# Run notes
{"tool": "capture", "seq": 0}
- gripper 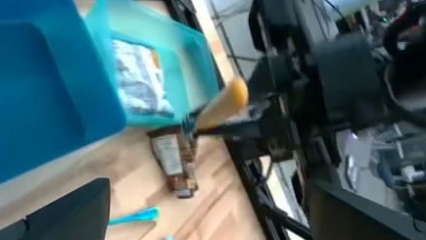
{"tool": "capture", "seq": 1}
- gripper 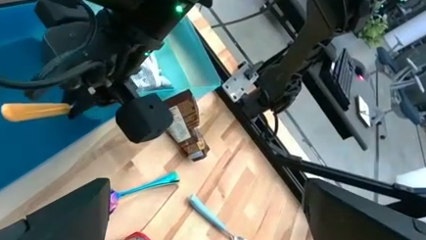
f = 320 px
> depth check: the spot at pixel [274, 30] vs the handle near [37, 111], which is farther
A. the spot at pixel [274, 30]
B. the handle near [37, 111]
A
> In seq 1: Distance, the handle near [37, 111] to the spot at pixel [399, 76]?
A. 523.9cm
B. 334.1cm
A
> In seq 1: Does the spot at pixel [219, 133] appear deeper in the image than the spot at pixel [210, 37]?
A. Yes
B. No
B
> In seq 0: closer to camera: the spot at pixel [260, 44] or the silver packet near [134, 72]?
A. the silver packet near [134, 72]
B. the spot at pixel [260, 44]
B
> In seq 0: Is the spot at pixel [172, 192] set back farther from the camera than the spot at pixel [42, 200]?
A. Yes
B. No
A
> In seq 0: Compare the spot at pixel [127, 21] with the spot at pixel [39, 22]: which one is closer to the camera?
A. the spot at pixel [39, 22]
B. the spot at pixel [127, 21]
A
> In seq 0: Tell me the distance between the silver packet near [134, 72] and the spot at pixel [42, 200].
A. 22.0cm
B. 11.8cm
A
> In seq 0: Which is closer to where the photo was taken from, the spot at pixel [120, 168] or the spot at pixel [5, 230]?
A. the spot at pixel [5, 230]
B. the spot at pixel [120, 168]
A
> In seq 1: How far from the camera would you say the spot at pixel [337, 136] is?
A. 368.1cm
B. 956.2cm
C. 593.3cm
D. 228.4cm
A
